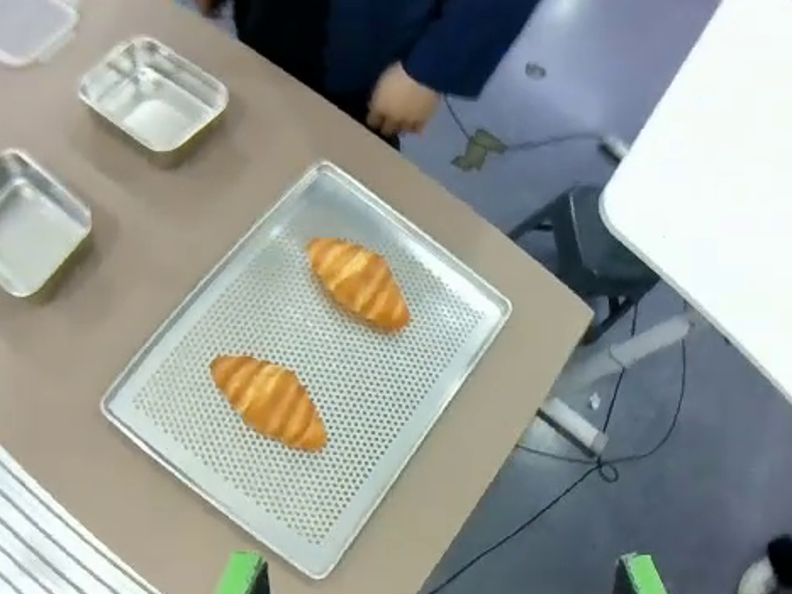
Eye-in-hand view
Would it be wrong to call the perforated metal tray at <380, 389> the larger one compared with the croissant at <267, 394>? no
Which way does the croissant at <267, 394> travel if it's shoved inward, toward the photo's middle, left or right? right
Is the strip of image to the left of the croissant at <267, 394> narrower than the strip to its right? yes
